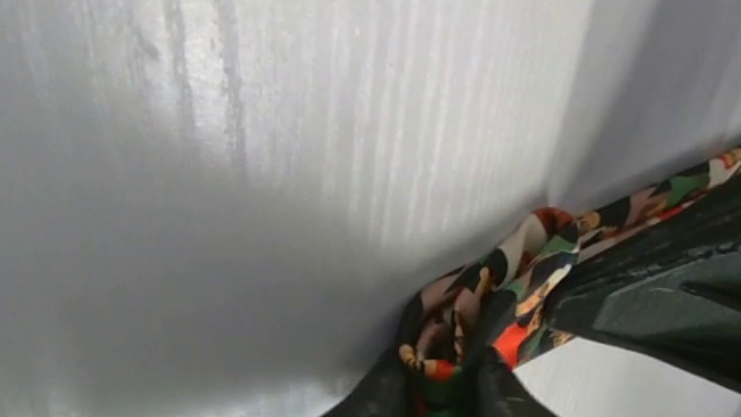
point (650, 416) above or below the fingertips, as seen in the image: below
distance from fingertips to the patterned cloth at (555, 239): 1.7 inches
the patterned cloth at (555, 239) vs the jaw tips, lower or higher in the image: higher
